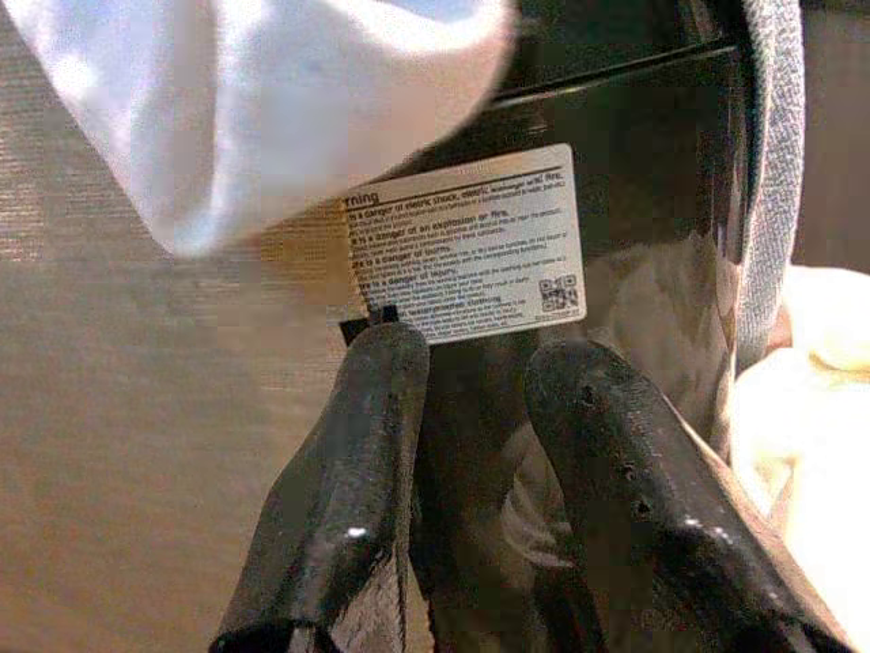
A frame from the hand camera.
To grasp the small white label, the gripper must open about 2.2 inches.
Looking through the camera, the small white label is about 5.2 inches away.
